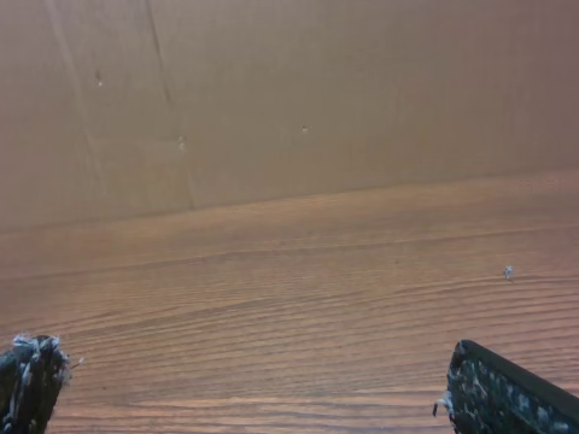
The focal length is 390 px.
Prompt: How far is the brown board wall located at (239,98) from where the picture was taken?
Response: 56.6 centimetres.

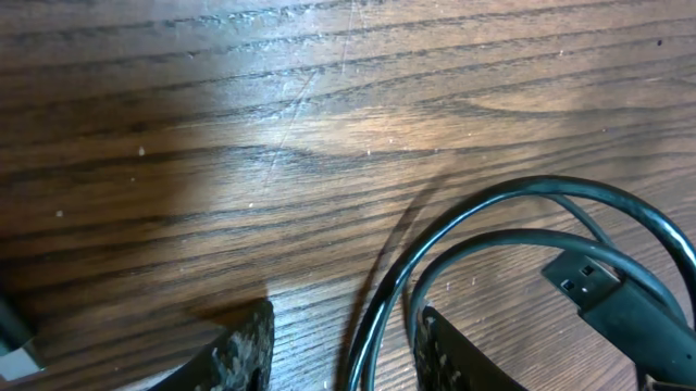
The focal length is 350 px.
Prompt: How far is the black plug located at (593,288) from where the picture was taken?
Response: 12.6 centimetres.

